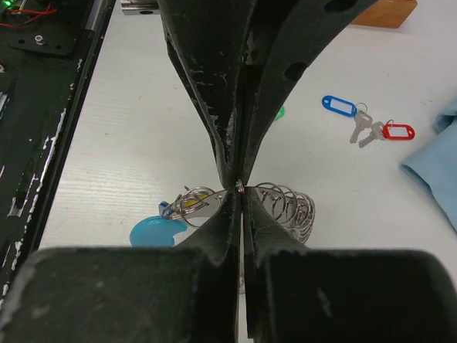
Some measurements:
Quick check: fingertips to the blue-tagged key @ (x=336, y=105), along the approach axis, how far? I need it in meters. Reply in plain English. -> In the pointing direction, the distance still to close between the jaws and the blue-tagged key @ (x=336, y=105) is 0.22 meters.
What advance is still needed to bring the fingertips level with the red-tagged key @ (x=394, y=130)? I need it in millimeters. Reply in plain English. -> Along the tool axis, the red-tagged key @ (x=394, y=130) sits beyond the tool tip by 196 millimeters.
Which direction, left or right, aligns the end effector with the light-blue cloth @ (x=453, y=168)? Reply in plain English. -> With the gripper as reference, the light-blue cloth @ (x=453, y=168) sits to the right.
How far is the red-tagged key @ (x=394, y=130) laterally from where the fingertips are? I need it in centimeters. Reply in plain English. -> The lateral shift required before the jaws line up with the red-tagged key @ (x=394, y=130) is 20 centimeters to the right.
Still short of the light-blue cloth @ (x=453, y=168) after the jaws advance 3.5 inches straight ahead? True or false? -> true
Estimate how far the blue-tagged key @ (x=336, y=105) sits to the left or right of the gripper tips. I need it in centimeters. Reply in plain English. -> Laterally, the blue-tagged key @ (x=336, y=105) lies away from the gripper tips by 12 centimeters to the right.
